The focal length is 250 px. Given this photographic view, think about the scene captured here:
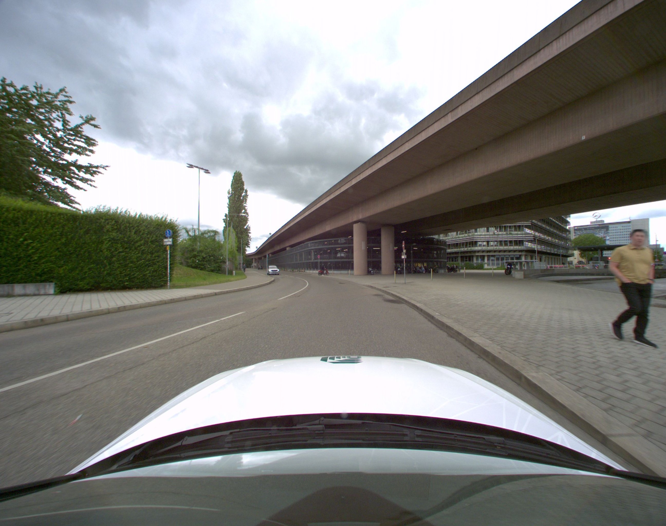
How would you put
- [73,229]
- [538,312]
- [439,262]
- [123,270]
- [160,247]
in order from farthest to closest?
[439,262] > [160,247] > [123,270] > [73,229] > [538,312]

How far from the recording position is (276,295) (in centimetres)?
1267

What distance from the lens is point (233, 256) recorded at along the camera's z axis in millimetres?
34982

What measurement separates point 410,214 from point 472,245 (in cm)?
5400

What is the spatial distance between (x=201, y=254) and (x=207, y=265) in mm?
1506

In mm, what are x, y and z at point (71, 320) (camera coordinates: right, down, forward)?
(-7320, 1603, 6848)

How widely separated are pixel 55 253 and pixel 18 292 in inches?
73.1

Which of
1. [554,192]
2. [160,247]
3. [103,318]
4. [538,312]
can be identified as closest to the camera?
[538,312]

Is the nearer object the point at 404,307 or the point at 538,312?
the point at 538,312

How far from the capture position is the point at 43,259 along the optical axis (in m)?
10.5

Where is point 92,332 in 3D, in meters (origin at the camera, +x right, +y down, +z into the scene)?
(-5.53, 1.57, 5.63)

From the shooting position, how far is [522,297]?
30.3 feet

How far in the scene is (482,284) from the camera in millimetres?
14590

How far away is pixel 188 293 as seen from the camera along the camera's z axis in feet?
39.3

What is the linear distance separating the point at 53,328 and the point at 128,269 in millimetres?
7714

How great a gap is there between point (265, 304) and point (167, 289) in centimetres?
792

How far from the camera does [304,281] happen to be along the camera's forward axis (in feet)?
81.4

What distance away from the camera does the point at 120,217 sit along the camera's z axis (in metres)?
12.5

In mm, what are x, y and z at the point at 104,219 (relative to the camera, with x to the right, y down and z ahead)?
(-11091, -1961, 11874)

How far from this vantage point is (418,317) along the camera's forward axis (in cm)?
705

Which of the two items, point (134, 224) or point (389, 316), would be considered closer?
point (389, 316)

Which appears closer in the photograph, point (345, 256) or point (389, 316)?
point (389, 316)

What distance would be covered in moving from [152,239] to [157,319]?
8395 mm
